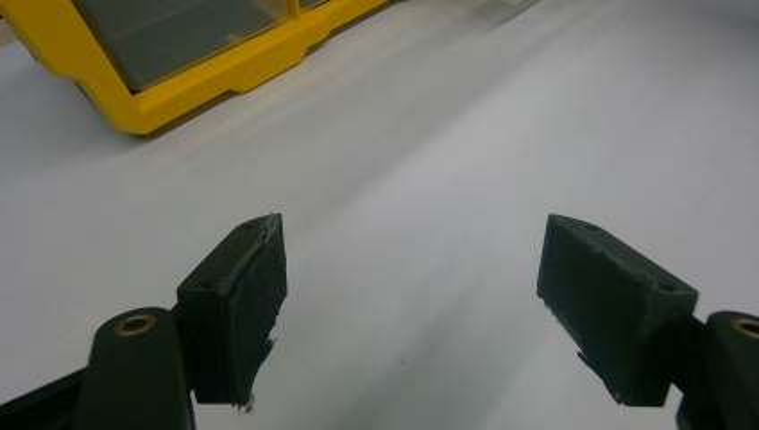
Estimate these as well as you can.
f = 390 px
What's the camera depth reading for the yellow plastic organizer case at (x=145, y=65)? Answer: 219 mm
